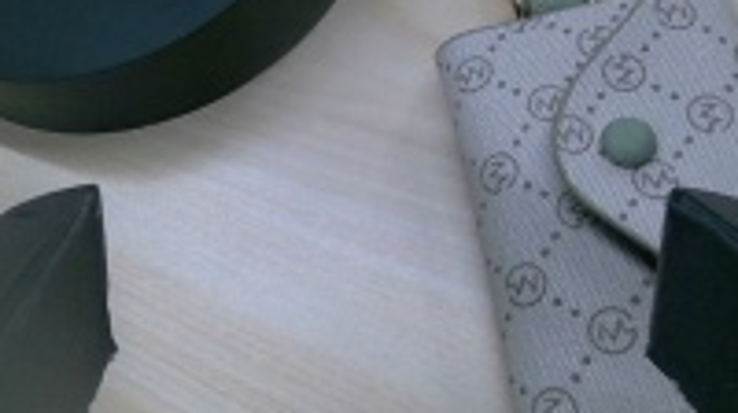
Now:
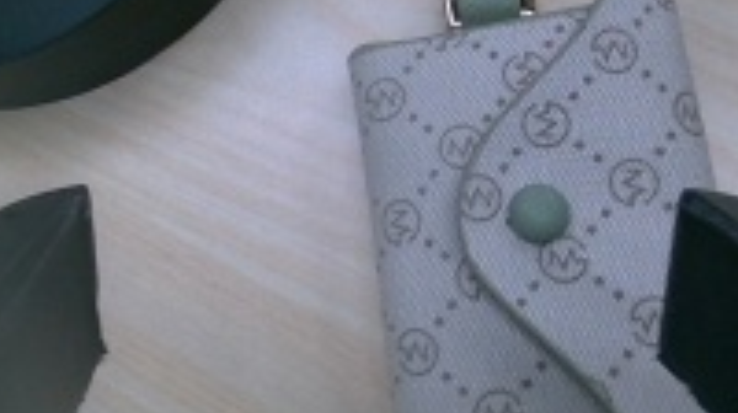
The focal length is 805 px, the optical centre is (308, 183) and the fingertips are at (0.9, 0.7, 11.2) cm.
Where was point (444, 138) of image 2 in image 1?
[532, 97]
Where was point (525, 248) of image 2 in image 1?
[621, 172]
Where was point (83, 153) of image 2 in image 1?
[190, 163]
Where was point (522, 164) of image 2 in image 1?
[607, 104]
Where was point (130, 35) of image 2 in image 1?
[229, 55]
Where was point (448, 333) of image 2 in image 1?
[555, 262]
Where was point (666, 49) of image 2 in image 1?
[720, 12]
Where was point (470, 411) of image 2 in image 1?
[584, 330]
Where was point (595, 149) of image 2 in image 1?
[671, 89]
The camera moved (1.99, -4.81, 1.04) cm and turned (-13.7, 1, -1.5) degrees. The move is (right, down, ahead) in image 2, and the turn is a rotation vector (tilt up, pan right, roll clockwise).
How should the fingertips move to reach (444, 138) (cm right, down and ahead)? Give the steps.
Match in image 1: (532, 97)
Lens distortion: small
With the camera's turn undone = (532, 97) rotated by (13.7, -1, 1.5) degrees = (534, -100)
Shift in y = -100 − 138 = -238 px
Pixels from centre = -100 − 183 = -283 px
Depth = (focal length × move down − pixels from centre × move ahead) ÷ shift = (805 × (-4.81) − (-283) × 1.04) ÷ (-238) = (-3872.05 − (-294.32)) ÷ (-238) = -3577.73 ÷ (-238) = 15.0 cm
Right of the camera = (x − centre x) × depth ÷ focal length = (444 − 308) × 15.0 ÷ 805 = 2.5 cm
Down from the camera = (y − centre y) × depth ÷ focal length = (138 − 183) × 15.0 ÷ 805 = -0.8 cm
From the fingertips = (right, down, depth) − fingertips = (2.5, -0.8, 15.0) − (0.9, 0.7, 11.2) = (1.6, -1.5, 3.8) cm
Is that point where the fingertips would close? no
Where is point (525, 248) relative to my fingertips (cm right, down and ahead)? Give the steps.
Match in image 1: (621, 172)
Lens distortion: small
With the camera's turn undone = (621, 172) rotated by (13.7, -1, 1.5) degrees = (617, -16)
Shift in y = -16 − 248 = -264 px
Pixels from centre = -16 − 183 = -199 px
Depth = (focal length × move down − pixels from centre × move ahead) ÷ shift = (805 × (-4.81) − (-199) × 1.04) ÷ (-264) = (-3872.05 − (-206.96)) ÷ (-264) = -3665.09 ÷ (-264) = 13.9 cm
Right of the camera = (x − centre x) × depth ÷ focal length = (525 − 308) × 13.9 ÷ 805 = 3.7 cm
Down from the camera = (y − centre y) × depth ÷ focal length = (248 − 183) × 13.9 ÷ 805 = 1.1 cm
From the fingertips = (right, down, depth) − fingertips = (3.7, 1.1, 13.9) − (0.9, 0.7, 11.2) = (2.8, 0.4, 2.7) cm
Is that point where the fingertips would close? no
